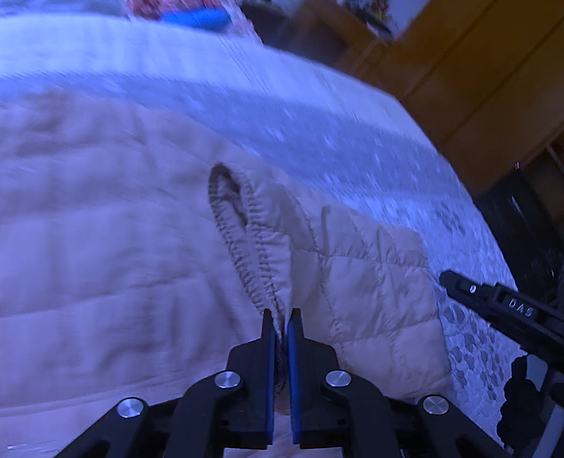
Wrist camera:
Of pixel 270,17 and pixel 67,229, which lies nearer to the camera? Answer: pixel 67,229
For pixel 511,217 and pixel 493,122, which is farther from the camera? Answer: pixel 493,122
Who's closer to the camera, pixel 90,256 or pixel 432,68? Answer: pixel 90,256
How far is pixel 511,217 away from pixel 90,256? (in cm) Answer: 118.4
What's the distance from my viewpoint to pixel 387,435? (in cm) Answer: 5.2
